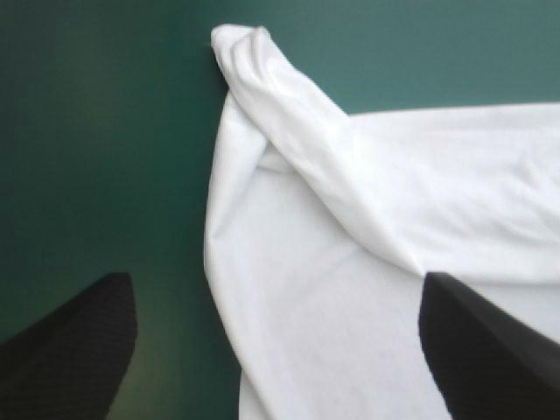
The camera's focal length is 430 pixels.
How far into the scene is the cloth at <367, 262>, counting from the camera? Report lengths in centimeters. A rough figure will do. Leave out the unit.

32

How distant is the spot at <86, 33> from the cloth at <367, 262>? Report lengths in centimeters. A rough figure will do. Leave out the unit.

29

What's the depth to the spot at <388, 175>? Report lengths in centimeters. A rough figure will do. Leave out the unit.

32

Let me know the depth of the spot at <149, 314>. Report lengths in centimeters. A rough figure will do. Leave out the unit.

31

which one is more distant the spot at <86, 33> or the spot at <183, 406>

spot at <86, 33>

Distance, the spot at <213, 17> to the spot at <149, 314>? Report lengths in centimeters. A rough figure will do. Leave out the unit.

24

